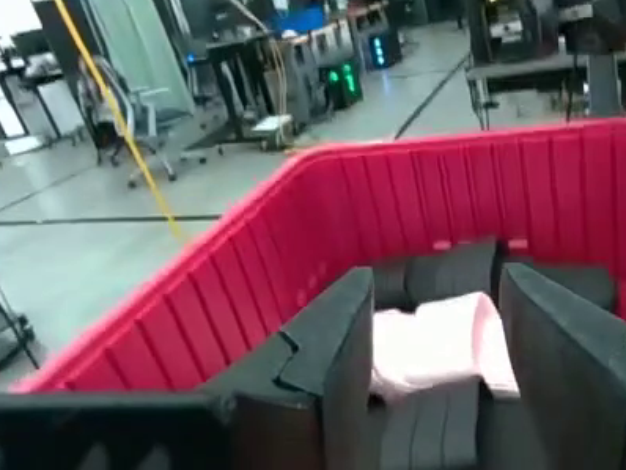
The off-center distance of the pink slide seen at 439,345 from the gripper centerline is 3.8 centimeters right.
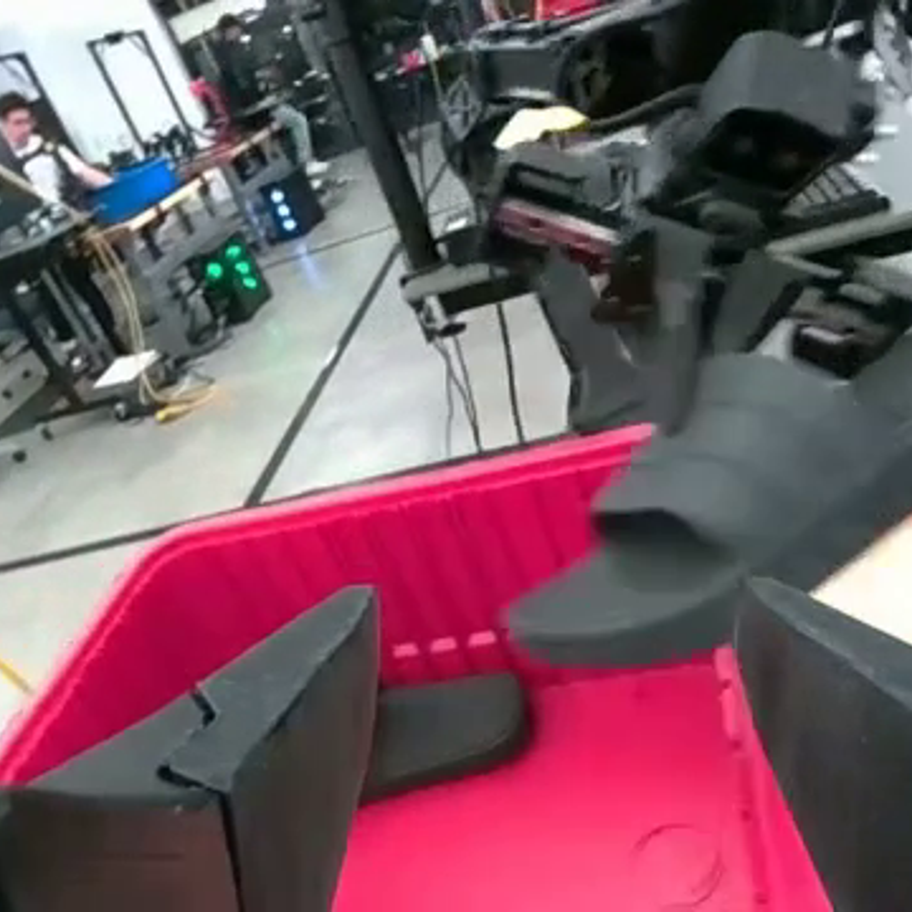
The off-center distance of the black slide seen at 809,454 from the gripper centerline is 9.8 centimeters right.
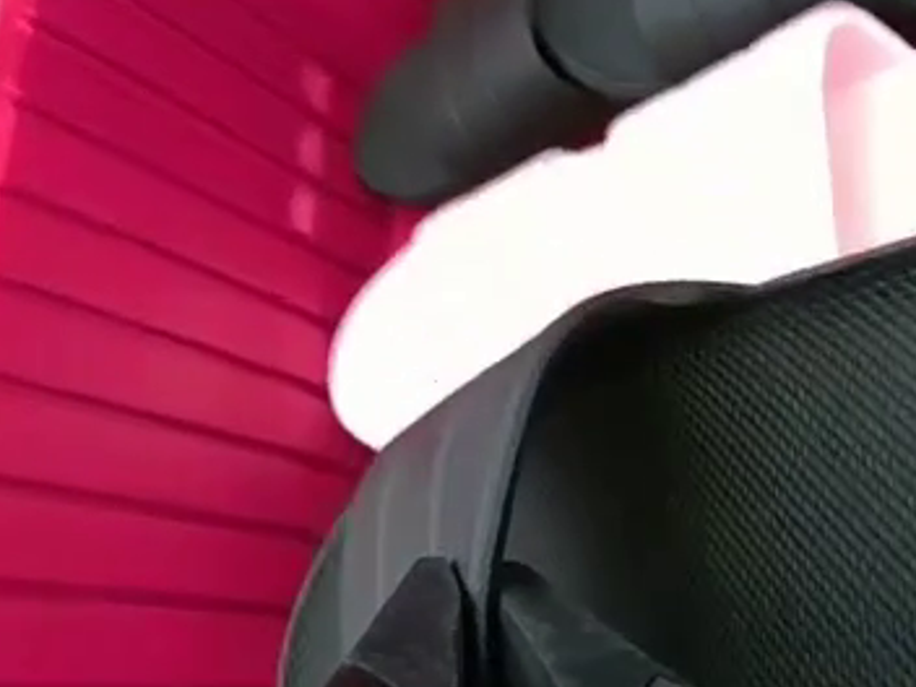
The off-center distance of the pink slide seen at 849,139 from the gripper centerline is 9.8 centimeters right.
